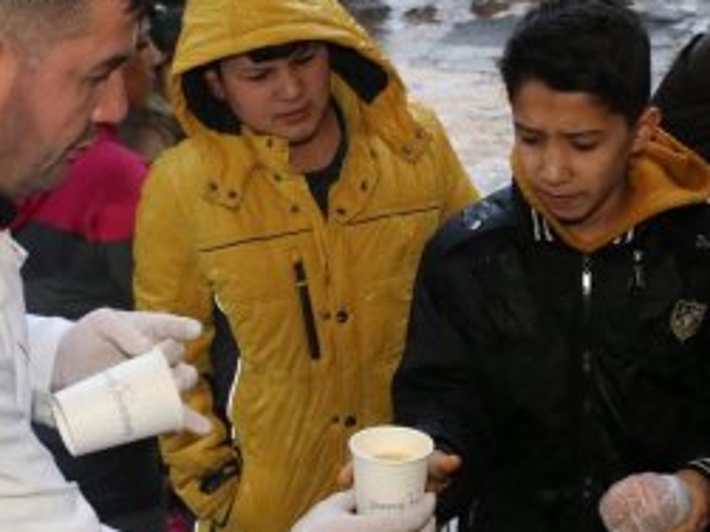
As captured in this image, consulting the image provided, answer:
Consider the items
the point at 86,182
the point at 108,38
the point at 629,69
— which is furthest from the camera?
the point at 86,182

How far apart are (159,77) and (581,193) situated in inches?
57.5

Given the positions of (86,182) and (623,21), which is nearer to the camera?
(623,21)

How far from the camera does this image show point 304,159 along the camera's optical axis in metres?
2.92

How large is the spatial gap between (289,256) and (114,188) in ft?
1.62

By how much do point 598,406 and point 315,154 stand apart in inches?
31.1

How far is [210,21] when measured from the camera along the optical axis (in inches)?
111

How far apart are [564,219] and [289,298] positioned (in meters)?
0.58

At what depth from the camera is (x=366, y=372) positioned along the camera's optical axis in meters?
2.91

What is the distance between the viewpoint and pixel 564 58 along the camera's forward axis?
98.1 inches

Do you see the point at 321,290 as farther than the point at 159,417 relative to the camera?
Yes

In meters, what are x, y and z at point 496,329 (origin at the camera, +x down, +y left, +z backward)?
(0.11, -0.25, -2.57)

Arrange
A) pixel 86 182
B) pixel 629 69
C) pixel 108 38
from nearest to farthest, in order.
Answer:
1. pixel 108 38
2. pixel 629 69
3. pixel 86 182

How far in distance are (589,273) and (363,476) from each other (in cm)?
60

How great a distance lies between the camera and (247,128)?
113 inches

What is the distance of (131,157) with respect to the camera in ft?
10.4

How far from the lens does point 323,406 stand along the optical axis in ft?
9.42

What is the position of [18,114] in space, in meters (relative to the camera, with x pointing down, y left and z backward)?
(-0.19, 0.43, -1.91)

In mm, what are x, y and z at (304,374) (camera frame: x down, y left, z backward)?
(212, 97, -2850)

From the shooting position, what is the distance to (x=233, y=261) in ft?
9.16

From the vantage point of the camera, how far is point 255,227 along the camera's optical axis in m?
2.81

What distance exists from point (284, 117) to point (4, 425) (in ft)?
3.92

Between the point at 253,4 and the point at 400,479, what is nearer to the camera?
the point at 400,479
